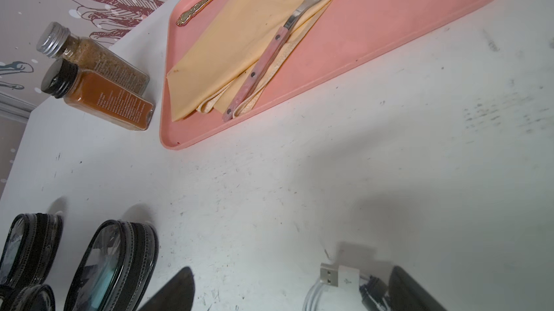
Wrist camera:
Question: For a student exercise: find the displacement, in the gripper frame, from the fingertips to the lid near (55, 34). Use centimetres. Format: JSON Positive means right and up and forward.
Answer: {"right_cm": -29.4, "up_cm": 8.7, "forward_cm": 23.9}

